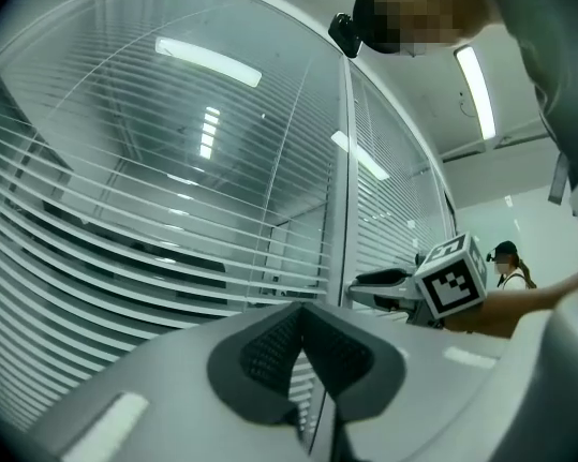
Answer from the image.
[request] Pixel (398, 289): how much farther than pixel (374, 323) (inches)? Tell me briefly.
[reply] 4 in.
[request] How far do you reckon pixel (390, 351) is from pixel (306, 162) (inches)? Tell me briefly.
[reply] About 13 in.
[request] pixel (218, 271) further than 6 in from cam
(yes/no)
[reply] yes
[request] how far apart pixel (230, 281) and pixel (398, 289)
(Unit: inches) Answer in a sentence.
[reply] My estimate is 9 in.
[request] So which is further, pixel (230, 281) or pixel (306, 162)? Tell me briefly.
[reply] Pixel (306, 162), I'd say.
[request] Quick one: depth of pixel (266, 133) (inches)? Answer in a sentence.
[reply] It's 11 in away.
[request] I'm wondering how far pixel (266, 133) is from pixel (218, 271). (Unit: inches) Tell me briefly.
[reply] Estimated: 10 in.
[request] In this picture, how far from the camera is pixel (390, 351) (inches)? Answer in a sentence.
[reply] The camera is 2 in from pixel (390, 351).
